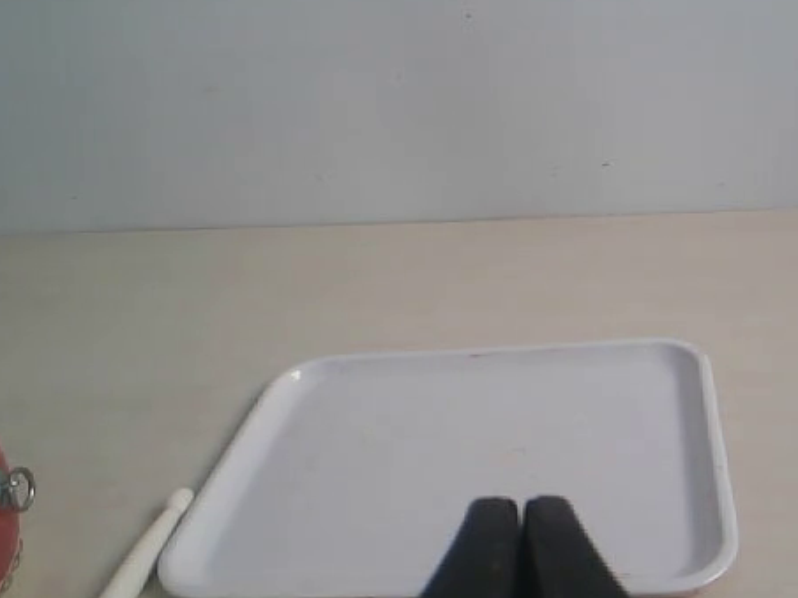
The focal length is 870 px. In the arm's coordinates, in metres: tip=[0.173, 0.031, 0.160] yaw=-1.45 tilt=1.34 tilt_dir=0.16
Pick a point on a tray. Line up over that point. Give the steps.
Tray: pixel (334, 500)
Going straight down, the gripper lands: below the image
Error right in the image ≈ -0.122 m
Error up in the image ≈ 0.230 m
Image right, in the arm's axes = (cos(yaw), sin(yaw)) = (cos(-1.45), sin(-1.45)) = (0.121, -0.993)
Image up, in the arm's axes = (-sin(yaw), cos(yaw)) = (0.993, 0.121)
Move = error right * image right + error up * image up = -0.122 * (0.121, -0.993) + 0.230 * (0.993, 0.121) = (0.214, 0.149) m
Target = tip + move = (0.173, 0.031) + (0.214, 0.149) = (0.387, 0.180) m
Length of the move = sqrt(0.214^2 + 0.149^2) = 0.261 m
Lined up before the move (within 0.02 m)? 0.261 >= 0.02, so no
